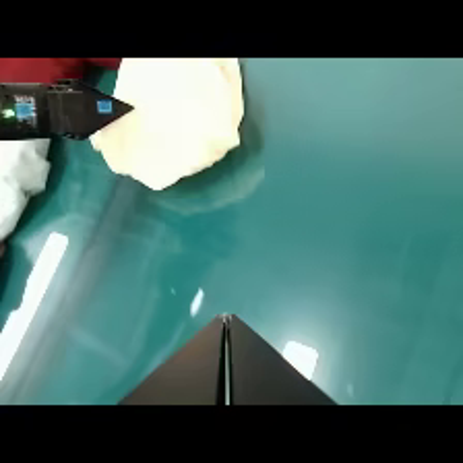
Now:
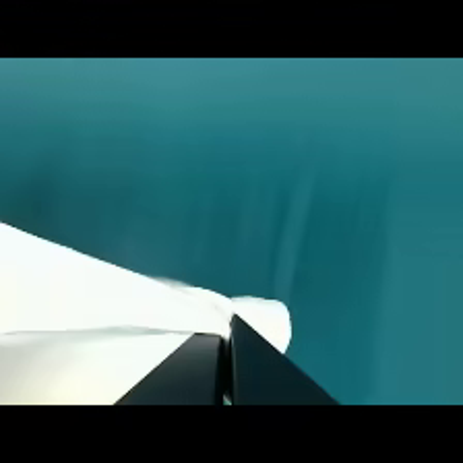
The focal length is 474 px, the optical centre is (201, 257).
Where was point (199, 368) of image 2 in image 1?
on the gripper
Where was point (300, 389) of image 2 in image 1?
on the gripper
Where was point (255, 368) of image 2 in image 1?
on the gripper
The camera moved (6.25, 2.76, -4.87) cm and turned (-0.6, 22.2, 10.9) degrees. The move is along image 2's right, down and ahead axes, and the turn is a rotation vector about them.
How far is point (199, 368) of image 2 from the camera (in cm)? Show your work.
In image 1: it moves with the camera, so can't triangulate
Estimated depth: about 12.1 cm
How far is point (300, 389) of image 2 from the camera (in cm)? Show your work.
In image 1: it moves with the camera, so can't triangulate
Estimated depth: about 10.9 cm
